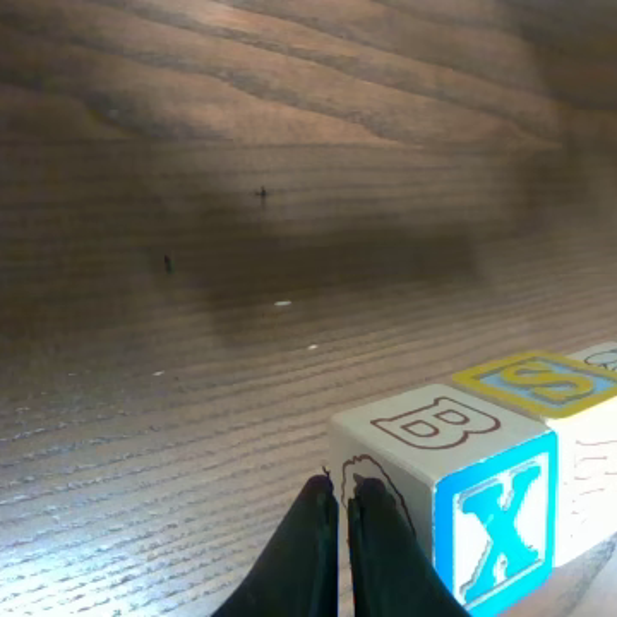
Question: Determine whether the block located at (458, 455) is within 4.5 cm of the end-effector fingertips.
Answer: Yes.

